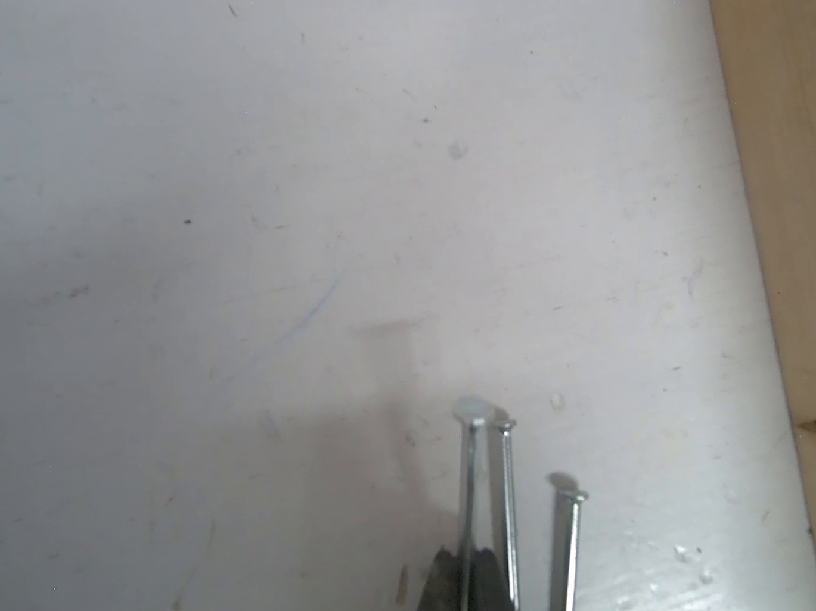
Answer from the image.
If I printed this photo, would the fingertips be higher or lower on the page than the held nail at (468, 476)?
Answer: Lower
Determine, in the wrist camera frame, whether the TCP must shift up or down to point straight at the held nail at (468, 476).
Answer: Up
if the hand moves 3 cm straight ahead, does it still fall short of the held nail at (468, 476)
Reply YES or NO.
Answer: NO
